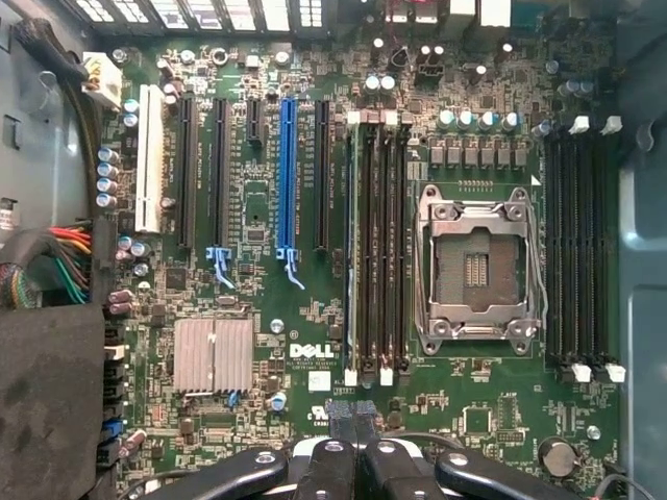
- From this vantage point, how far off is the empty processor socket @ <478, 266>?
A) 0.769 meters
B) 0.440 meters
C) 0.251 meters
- C) 0.251 meters
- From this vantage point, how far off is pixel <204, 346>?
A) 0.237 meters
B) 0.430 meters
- A) 0.237 meters
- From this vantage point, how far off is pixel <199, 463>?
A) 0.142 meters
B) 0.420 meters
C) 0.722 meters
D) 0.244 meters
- D) 0.244 meters
